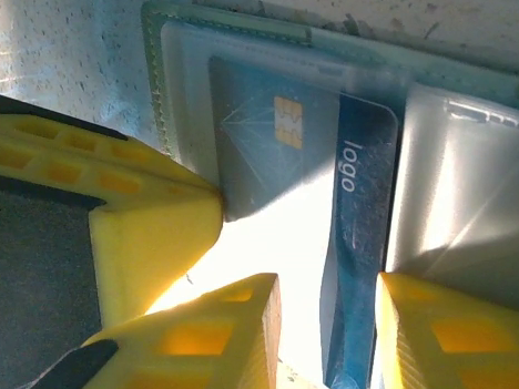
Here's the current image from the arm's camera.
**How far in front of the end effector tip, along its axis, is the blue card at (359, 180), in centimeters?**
Roughly 0.9 centimeters.

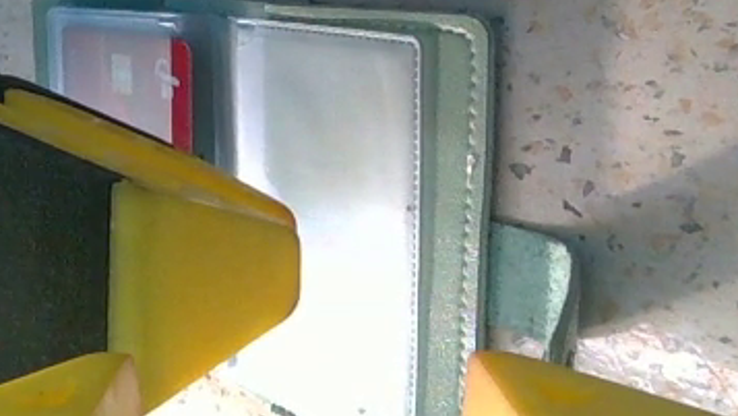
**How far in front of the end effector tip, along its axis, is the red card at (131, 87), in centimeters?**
Roughly 12.7 centimeters.

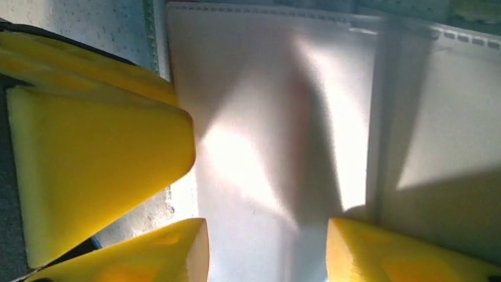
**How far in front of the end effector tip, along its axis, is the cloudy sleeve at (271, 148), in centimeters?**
Roughly 1.5 centimeters.

